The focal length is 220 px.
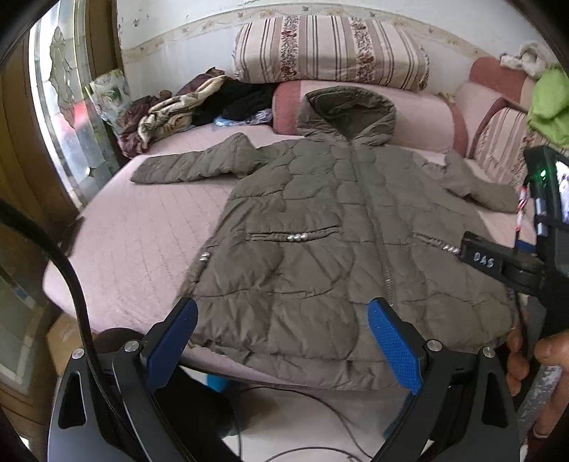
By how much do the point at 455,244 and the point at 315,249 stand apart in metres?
0.240

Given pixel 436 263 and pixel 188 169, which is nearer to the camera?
pixel 436 263

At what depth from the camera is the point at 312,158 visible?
50.3 cm

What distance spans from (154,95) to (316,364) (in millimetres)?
1389

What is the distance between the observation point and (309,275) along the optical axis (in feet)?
0.852

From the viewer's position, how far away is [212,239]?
1.050 feet

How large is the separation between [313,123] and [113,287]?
0.650m

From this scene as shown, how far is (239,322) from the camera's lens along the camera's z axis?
0.710 ft

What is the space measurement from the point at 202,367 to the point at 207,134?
0.759 metres

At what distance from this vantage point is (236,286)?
0.805 ft

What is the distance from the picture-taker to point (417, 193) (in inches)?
15.90

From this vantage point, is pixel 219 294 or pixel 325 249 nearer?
pixel 219 294

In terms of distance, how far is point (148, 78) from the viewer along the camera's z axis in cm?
80.4

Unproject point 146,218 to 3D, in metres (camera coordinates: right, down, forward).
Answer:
(-0.292, -0.042, 0.402)

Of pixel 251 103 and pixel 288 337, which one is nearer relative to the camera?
pixel 288 337

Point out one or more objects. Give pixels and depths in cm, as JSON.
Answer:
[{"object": "bed", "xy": [142, 227], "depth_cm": 38.0}]

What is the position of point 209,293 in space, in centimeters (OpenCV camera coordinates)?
(-8.7, 6.4, 24.0)

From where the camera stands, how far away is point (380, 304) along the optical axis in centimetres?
10.1
